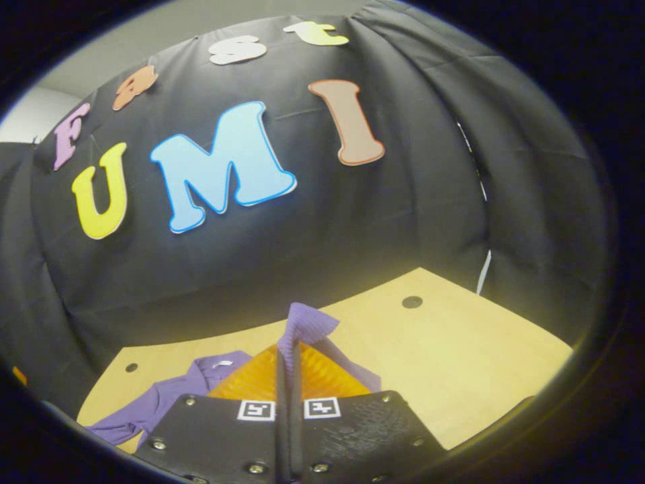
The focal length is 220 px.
The camera's distance to the spot at (339, 230) is greater than its distance to the spot at (240, 189) by 81 mm.
The camera is separated from the spot at (176, 111) by 418 mm.
Given the spot at (192, 141) and the spot at (380, 277), the farther one from the lens is the spot at (380, 277).
From the lens, the spot at (248, 217) is about 489 mm away.
A straight line from the spot at (219, 224) to the spot at (248, 217) would be 78 mm long.
A string stretched from the spot at (240, 189) to the spot at (339, 230) would measure 269 mm.
The spot at (219, 224) sits 483 mm from the camera.
